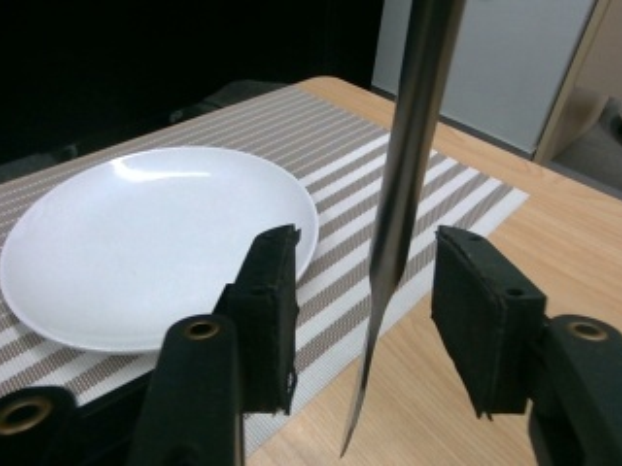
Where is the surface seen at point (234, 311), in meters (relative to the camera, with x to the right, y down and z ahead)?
(-0.013, 0.014, 0.073)

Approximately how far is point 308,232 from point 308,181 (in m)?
0.08

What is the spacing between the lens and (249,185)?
0.34 meters

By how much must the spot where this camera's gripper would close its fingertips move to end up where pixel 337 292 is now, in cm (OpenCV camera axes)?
(0.3, 3.2, 15.9)

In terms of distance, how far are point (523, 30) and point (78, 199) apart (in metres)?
1.37

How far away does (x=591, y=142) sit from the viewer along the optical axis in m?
1.60

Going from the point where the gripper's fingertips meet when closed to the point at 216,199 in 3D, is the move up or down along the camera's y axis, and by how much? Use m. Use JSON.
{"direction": "up", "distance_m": 0.033}

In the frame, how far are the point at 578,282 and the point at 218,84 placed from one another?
1492 millimetres

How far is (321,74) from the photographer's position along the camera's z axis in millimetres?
1461

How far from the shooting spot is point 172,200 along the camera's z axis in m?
0.33

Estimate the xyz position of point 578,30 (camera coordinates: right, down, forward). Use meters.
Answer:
(0.751, -0.571, 1.143)

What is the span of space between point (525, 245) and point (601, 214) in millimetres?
88

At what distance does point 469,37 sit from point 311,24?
0.53 meters

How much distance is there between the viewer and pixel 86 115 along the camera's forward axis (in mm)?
1341

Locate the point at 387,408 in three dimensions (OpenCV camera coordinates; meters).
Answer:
(0.040, 0.090, 0.214)

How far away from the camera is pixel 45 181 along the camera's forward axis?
0.36m

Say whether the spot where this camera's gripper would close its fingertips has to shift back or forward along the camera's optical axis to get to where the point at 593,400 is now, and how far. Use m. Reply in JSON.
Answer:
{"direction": "back", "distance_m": 0.062}

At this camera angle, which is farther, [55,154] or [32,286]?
[55,154]

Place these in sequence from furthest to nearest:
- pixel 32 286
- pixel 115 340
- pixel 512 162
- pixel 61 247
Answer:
pixel 512 162 → pixel 61 247 → pixel 32 286 → pixel 115 340

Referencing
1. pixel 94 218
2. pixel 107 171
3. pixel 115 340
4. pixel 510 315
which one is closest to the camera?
pixel 510 315

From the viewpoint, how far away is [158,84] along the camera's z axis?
1.42 m

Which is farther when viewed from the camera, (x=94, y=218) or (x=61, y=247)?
(x=94, y=218)

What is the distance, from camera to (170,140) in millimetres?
409

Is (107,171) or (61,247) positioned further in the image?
(107,171)

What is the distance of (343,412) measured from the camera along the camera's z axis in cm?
21.3

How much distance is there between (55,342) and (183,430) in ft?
0.77

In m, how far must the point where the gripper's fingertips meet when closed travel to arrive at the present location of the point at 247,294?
0.05
